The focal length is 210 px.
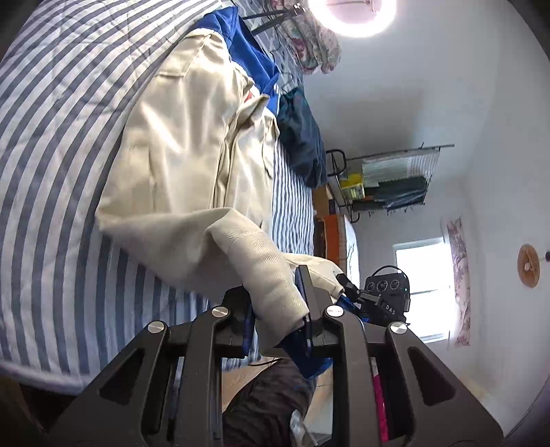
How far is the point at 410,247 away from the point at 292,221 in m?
3.691

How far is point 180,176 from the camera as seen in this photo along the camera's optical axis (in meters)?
0.223

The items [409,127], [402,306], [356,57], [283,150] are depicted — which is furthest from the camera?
[409,127]

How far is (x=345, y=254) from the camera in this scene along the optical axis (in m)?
1.907

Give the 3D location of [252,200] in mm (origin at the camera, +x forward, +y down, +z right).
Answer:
(372, -31, -41)

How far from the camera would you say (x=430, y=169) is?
82.07 inches

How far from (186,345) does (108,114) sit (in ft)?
0.727

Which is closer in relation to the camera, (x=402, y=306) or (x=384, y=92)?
(x=402, y=306)

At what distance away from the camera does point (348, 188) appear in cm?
257.5

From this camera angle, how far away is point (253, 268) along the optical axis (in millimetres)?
91

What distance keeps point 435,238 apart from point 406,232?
61.9 centimetres

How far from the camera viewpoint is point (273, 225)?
1.466 feet

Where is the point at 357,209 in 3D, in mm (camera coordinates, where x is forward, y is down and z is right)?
(2955, -129, 1217)

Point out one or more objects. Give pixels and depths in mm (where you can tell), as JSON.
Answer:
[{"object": "striped bed", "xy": [52, 172]}, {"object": "cream jacket", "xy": [179, 144], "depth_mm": 221}]

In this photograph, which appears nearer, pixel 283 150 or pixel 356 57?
pixel 283 150

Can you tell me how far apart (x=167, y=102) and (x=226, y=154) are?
0.413ft

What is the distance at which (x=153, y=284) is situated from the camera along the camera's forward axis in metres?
0.191

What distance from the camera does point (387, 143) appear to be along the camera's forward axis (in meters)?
2.294
